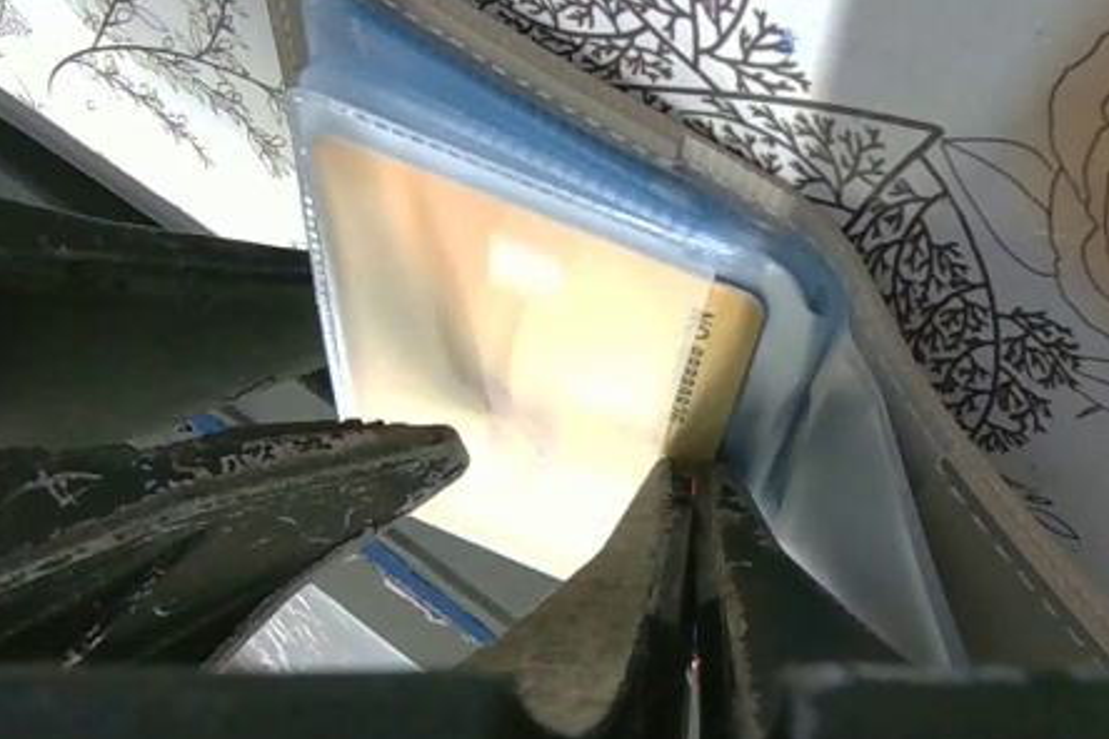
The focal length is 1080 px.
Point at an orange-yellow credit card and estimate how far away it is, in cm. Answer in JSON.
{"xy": [533, 335], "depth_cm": 13.7}
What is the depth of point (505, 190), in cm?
12.1
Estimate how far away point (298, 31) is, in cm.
14.2
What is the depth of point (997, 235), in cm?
10.0
